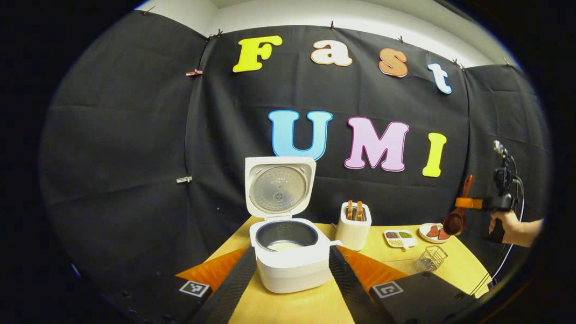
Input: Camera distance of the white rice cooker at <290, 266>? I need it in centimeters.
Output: It's roughly 30.9 cm from the lens.
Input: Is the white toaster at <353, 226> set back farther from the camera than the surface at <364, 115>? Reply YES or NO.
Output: NO
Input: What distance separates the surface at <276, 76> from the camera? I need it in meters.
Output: Roughly 0.819 m.
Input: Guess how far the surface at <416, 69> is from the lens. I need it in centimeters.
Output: The surface at <416, 69> sits about 67.5 cm away.
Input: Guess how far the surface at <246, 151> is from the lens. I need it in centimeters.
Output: Looks like 89.4 cm.
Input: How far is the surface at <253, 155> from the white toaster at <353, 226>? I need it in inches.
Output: Close to 24.4 in.
